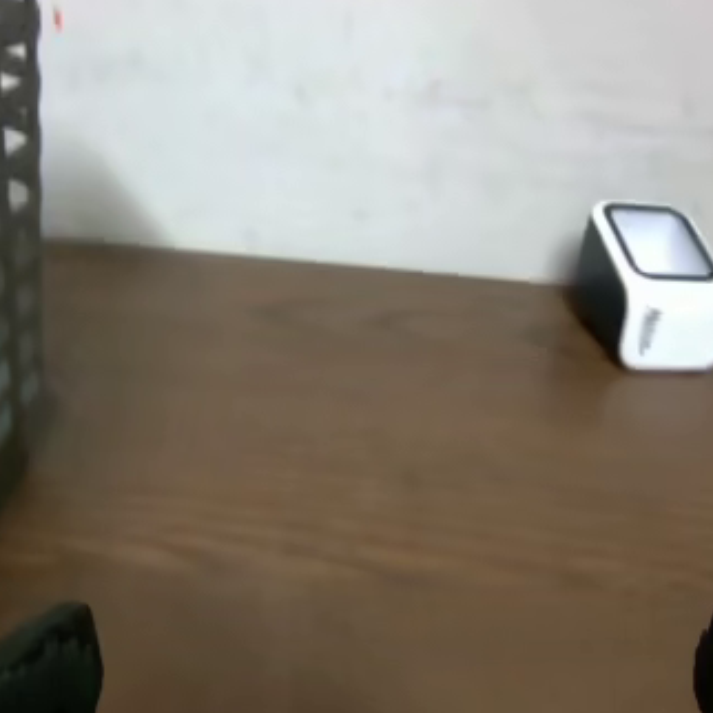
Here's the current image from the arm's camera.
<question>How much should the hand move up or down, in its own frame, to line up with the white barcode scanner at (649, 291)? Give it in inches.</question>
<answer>down 3 inches</answer>
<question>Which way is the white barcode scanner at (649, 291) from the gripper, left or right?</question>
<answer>right</answer>
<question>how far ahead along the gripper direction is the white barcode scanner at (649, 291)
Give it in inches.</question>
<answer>16 inches</answer>
